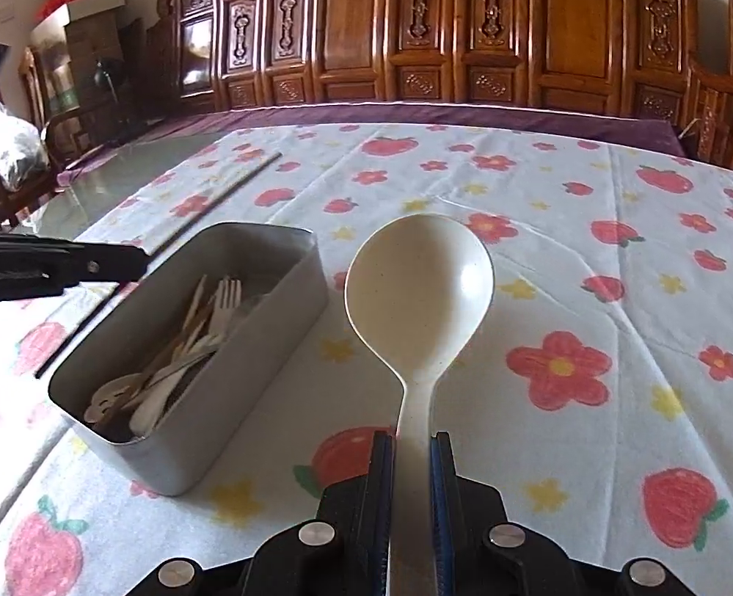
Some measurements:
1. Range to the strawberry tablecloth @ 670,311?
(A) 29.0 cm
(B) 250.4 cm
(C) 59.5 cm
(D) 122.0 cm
(A)
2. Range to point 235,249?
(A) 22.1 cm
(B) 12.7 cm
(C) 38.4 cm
(C)
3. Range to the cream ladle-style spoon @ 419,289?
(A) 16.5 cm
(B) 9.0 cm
(A)
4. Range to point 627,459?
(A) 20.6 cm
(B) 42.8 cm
(A)
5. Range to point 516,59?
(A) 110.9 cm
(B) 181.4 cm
(A)
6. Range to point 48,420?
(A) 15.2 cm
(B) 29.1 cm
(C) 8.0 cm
(B)
